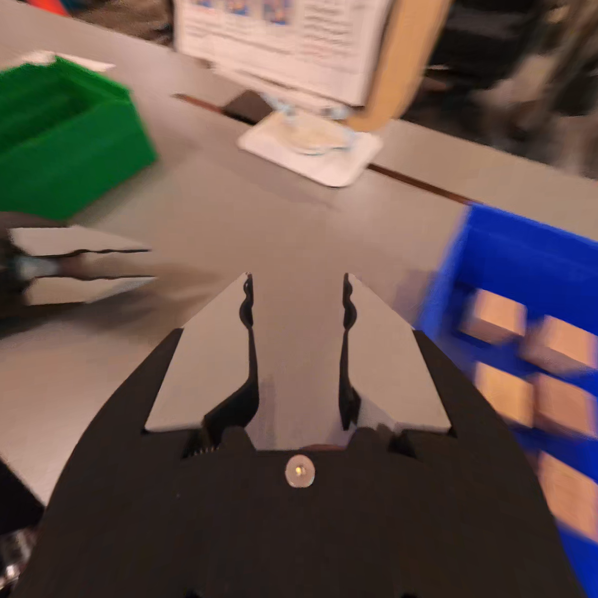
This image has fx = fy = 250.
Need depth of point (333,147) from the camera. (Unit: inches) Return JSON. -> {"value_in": 18.0}
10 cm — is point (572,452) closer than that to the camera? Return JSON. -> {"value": false}
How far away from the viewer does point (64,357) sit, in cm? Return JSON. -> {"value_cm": 28.5}
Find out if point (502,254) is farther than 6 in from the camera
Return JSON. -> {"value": true}
